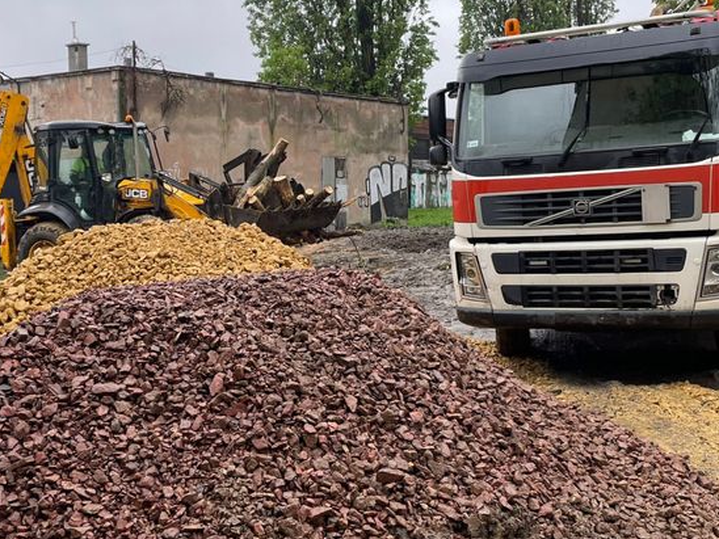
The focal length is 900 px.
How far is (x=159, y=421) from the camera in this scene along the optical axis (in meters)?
4.31

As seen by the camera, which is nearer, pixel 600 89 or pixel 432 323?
pixel 432 323

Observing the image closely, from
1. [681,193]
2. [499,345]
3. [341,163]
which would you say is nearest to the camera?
[681,193]

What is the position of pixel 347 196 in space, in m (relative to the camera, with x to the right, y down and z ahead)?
(-0.43, -2.44, 29.81)

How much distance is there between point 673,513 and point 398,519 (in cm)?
169

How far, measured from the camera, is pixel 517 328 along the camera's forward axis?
8513mm

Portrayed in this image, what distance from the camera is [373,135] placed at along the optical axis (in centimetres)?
3086

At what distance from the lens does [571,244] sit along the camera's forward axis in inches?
298

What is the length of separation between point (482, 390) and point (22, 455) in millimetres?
2775

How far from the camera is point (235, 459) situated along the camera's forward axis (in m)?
4.08

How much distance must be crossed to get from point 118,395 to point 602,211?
14.6 ft

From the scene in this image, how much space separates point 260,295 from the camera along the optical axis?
603 centimetres

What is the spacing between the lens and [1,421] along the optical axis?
4.19 meters

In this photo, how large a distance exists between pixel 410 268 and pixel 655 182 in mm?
8103

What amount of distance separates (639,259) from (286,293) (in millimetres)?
3000

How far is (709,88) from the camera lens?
291 inches

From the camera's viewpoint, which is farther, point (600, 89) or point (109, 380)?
point (600, 89)

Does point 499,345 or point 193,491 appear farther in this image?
point 499,345

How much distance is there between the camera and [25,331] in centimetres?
515

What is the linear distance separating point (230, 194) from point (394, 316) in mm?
13437

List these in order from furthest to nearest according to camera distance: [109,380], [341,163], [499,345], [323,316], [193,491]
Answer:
[341,163] → [499,345] → [323,316] → [109,380] → [193,491]

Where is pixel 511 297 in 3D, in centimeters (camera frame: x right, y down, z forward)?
(131, 24, 793)

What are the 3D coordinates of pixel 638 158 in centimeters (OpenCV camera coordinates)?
(222, -89, 732)
